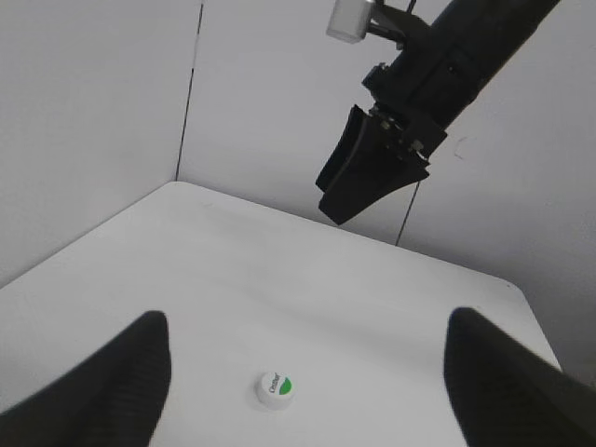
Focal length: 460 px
1. Does the white cap seen at 274,386 have a width larger than 1.3cm?
(a) Yes (b) No
a
2. the depth at the white cap seen at 274,386?
(a) 21.0cm (b) 38.0cm
b
